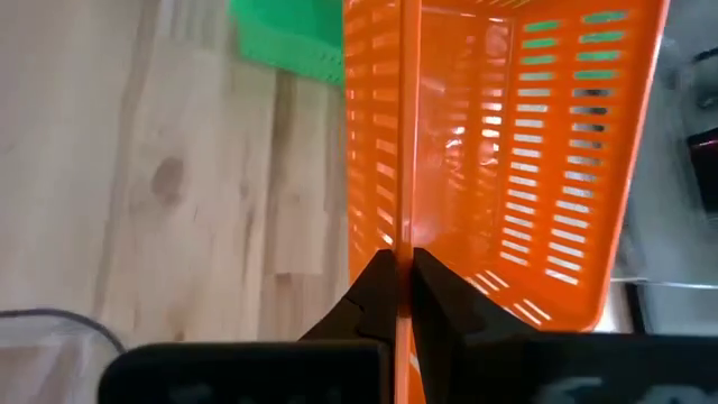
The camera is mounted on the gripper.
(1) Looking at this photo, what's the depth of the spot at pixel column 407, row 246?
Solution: I'd say 99 millimeters.
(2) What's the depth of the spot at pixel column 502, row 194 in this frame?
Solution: Approximately 201 millimeters.
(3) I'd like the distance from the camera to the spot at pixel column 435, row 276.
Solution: Somewhere near 84 millimeters.
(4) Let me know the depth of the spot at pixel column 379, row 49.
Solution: 114 millimeters from the camera.
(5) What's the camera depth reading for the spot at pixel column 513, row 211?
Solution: Depth: 197 millimeters.
